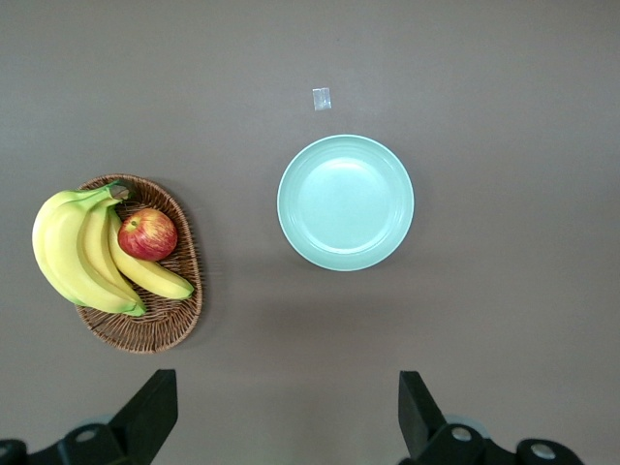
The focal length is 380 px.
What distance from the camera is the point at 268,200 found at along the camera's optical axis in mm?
571

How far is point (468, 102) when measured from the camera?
535 mm

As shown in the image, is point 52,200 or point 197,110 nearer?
point 52,200

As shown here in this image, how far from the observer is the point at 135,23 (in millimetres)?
536

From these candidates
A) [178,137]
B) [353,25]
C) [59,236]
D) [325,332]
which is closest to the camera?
[59,236]

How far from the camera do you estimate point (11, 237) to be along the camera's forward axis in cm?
59.9

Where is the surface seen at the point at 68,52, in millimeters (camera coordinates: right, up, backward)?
(-360, 271, -548)

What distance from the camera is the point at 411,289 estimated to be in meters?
0.584

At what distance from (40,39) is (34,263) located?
343 mm

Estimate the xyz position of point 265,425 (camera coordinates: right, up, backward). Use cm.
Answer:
(-8.0, -32.1, -63.5)

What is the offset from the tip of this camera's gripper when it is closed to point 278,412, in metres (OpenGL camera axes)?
(-0.048, -0.233, -0.465)

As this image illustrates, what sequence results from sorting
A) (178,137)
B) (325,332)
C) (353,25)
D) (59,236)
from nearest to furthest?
(59,236) → (353,25) → (178,137) → (325,332)

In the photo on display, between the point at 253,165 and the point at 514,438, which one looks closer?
the point at 253,165

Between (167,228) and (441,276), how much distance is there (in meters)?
0.415

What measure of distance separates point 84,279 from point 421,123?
517mm

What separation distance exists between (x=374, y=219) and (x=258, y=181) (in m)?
0.184

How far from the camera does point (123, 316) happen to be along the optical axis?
0.604m

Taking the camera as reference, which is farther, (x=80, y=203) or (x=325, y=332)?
(x=325, y=332)

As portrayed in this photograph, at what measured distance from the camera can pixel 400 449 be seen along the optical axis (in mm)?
631

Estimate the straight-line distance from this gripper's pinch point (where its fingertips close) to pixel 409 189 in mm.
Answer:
420

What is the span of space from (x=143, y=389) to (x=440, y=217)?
0.507 metres

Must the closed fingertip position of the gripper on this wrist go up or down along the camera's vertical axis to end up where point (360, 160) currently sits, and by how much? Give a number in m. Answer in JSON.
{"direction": "up", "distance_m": 0.174}

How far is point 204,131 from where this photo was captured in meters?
0.558

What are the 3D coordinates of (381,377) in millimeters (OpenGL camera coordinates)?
(111, -229, -611)

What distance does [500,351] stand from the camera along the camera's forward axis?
1.951ft

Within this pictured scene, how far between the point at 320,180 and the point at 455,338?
32.9 centimetres

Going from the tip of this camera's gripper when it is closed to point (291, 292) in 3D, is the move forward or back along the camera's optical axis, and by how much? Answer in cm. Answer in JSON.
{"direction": "forward", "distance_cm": 42.9}
